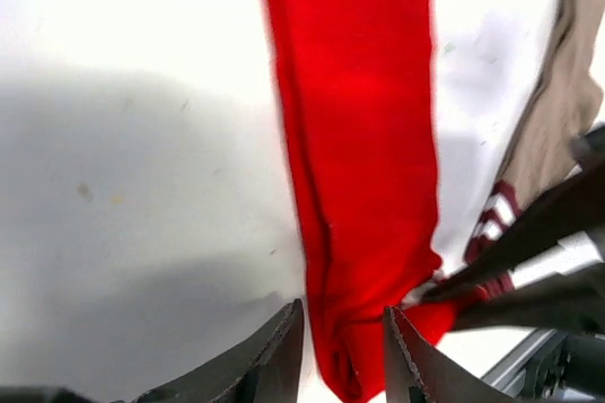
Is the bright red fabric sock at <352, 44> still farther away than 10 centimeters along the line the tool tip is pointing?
no

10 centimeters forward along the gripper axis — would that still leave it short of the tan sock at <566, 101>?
yes

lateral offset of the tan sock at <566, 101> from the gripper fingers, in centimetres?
right 15.6

